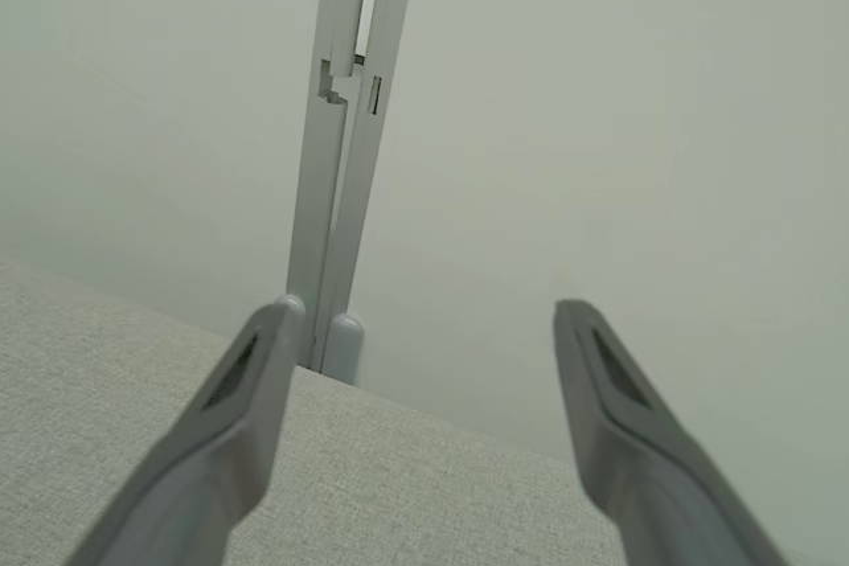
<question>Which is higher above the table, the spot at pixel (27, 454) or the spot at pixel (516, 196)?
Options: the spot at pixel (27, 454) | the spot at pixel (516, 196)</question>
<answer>the spot at pixel (516, 196)</answer>
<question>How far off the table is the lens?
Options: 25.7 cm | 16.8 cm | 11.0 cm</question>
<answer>25.7 cm</answer>
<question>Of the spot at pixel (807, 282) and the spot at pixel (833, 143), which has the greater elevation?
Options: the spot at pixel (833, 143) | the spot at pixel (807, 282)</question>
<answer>the spot at pixel (833, 143)</answer>
